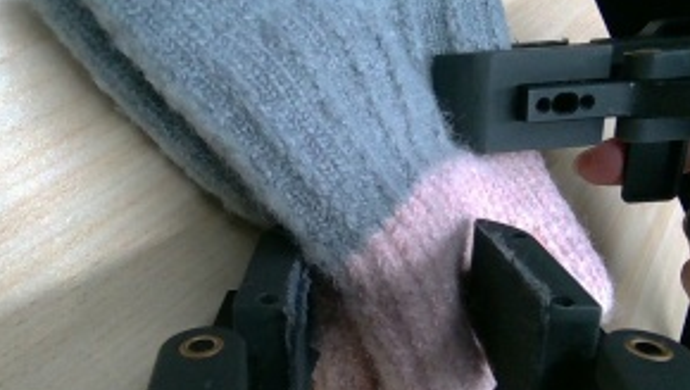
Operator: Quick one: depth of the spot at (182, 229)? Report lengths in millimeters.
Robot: 99 mm
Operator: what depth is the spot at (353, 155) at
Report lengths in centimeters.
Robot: 10.4 cm
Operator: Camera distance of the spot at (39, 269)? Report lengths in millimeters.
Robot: 82 mm
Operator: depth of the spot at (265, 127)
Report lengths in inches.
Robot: 3.8 in
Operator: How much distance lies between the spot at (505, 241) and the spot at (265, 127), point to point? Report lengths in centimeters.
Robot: 4.7 cm
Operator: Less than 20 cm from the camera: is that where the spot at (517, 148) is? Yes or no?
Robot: yes
